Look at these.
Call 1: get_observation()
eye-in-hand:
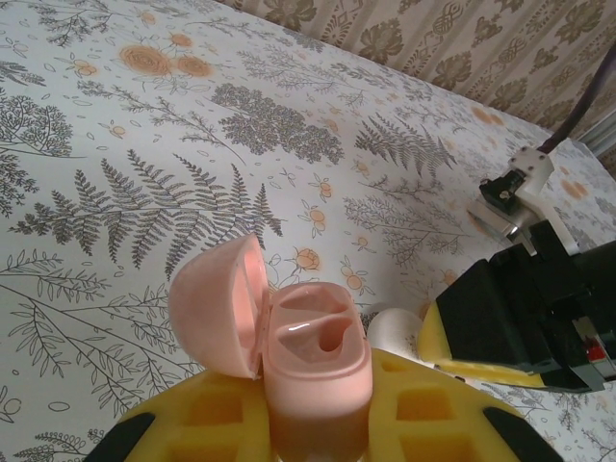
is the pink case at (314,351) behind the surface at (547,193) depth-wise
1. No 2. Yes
1.

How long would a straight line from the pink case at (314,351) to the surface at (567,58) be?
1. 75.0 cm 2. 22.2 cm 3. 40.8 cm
1.

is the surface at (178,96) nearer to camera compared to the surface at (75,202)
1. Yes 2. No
2.

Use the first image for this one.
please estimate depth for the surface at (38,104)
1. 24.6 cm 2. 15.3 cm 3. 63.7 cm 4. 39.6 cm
1.

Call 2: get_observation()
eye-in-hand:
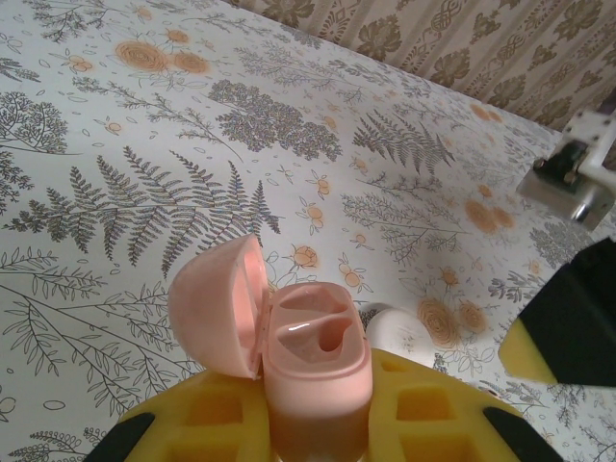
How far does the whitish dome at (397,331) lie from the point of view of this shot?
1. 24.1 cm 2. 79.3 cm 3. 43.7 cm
1.

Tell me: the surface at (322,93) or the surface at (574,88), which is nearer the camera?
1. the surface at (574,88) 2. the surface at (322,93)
2.

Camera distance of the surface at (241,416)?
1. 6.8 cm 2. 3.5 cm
1.

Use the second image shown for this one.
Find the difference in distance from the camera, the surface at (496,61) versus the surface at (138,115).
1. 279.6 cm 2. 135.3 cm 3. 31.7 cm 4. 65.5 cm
3.

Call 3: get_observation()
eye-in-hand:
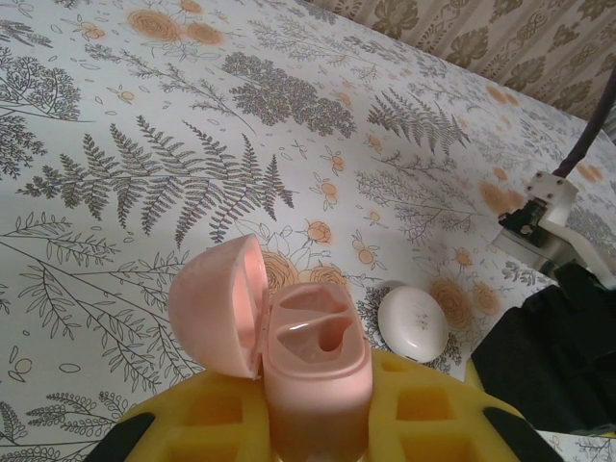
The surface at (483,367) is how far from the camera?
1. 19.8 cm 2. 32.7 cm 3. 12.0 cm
1.

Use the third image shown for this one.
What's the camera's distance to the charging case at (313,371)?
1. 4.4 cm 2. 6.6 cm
2.

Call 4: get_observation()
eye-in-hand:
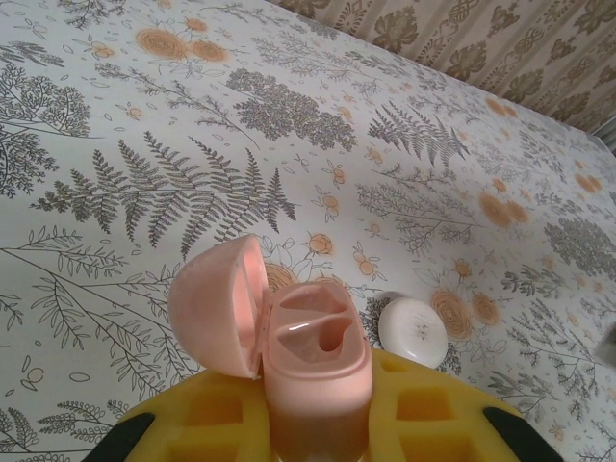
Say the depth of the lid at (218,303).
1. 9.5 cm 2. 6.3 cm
2.

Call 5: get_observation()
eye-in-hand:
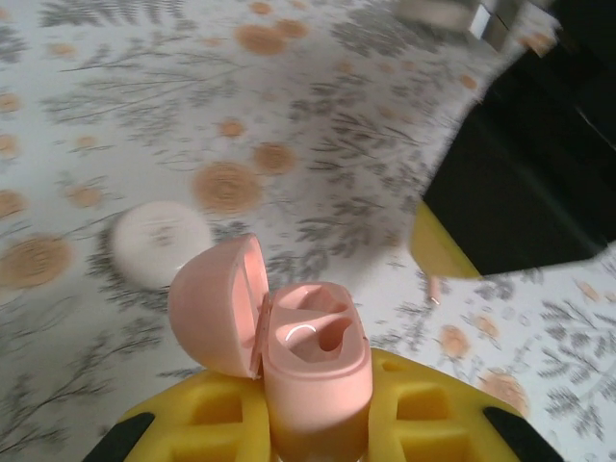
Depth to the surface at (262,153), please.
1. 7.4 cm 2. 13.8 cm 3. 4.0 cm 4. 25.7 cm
4.

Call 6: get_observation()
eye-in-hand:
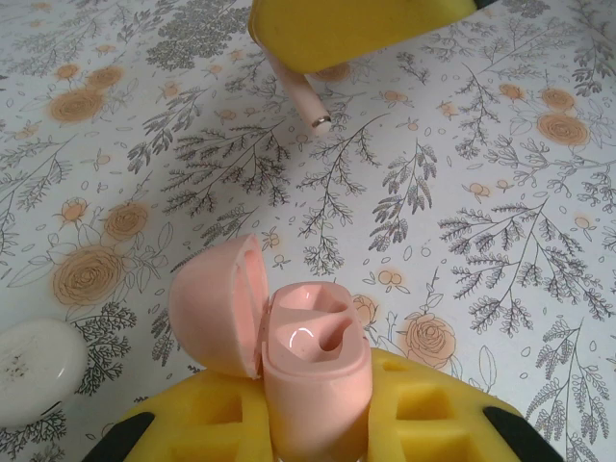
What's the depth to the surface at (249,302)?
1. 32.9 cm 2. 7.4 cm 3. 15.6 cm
2.

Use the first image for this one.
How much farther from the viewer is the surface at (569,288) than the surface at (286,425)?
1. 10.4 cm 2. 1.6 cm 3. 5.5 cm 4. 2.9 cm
1.

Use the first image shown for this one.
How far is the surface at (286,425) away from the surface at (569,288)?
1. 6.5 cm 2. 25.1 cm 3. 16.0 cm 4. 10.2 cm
3.

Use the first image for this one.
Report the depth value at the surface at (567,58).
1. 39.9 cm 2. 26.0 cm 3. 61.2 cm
3.

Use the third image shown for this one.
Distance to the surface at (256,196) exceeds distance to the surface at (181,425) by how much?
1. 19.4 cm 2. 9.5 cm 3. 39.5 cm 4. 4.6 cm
1.

